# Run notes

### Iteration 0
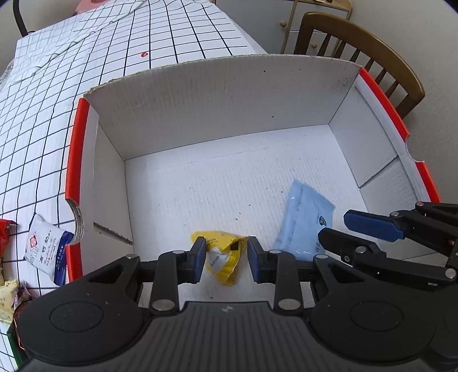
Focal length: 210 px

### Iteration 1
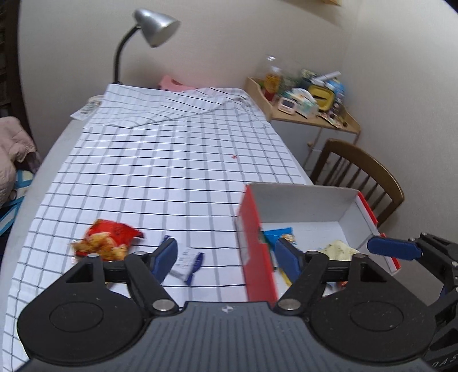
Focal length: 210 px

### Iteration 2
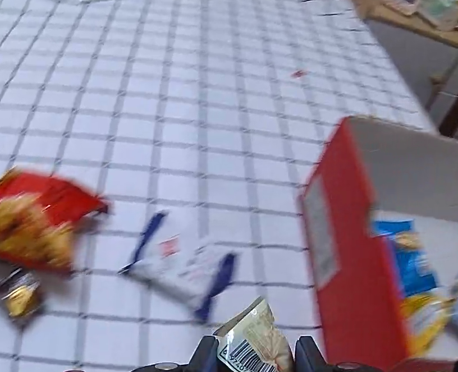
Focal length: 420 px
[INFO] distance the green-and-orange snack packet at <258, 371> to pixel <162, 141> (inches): 12.8
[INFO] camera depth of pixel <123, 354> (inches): 10.9
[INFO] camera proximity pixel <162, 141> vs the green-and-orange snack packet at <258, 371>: green-and-orange snack packet at <258, 371>
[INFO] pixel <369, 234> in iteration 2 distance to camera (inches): 10.7
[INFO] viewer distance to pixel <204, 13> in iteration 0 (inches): 15.6
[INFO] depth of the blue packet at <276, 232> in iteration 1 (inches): 15.8
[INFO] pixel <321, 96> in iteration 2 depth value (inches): 21.8
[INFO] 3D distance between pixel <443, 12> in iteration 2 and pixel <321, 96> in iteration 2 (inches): 20.8
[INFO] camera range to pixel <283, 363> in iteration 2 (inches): 5.3
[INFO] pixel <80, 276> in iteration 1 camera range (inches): 2.8
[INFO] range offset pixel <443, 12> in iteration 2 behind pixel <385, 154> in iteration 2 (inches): 17.6
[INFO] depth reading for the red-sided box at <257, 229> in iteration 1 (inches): 12.2
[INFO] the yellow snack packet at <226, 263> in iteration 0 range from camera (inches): 6.1
